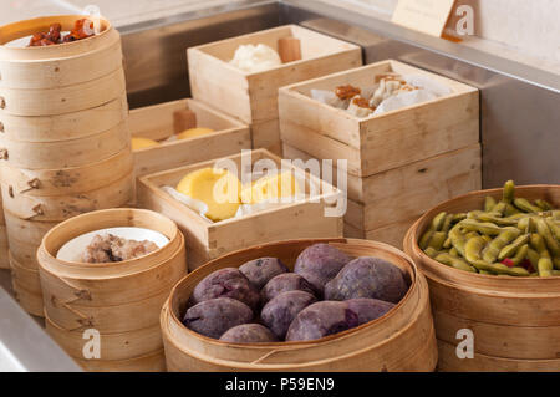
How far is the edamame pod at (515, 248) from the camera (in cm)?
184.1
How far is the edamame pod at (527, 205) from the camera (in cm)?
204.2
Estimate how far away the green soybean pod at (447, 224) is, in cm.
201.2
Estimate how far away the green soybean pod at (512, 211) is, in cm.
203.3
